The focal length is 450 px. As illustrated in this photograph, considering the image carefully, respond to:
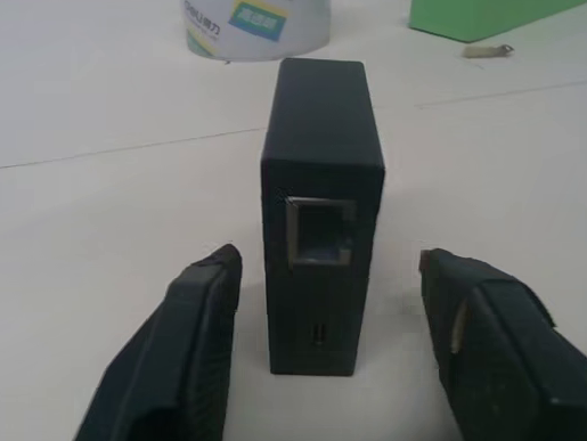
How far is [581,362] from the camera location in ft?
0.205

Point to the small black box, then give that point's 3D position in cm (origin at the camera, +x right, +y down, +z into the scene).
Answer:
(316,247), at (0.4, 0.5, 8.4)

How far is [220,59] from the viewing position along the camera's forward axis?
27.3 centimetres

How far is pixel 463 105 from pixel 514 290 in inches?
6.32

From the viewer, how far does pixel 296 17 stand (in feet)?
0.864

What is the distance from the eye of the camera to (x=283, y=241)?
8.3cm

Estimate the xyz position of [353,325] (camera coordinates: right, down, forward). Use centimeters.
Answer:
(1.3, 2.2, 9.4)

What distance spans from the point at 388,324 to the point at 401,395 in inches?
0.70

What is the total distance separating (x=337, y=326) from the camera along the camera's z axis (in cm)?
9.5

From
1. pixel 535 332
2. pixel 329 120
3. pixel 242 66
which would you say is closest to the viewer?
pixel 535 332

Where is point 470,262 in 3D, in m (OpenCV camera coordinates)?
(0.036, 0.009, 0.092)

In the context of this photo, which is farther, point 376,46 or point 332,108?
point 376,46

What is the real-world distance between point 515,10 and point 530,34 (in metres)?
0.019

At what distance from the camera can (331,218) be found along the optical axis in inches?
3.20

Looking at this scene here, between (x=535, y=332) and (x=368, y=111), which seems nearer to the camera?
(x=535, y=332)

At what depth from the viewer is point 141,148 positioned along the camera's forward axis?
0.192 m

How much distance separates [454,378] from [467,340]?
0.015 m

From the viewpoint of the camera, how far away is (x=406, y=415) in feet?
0.299
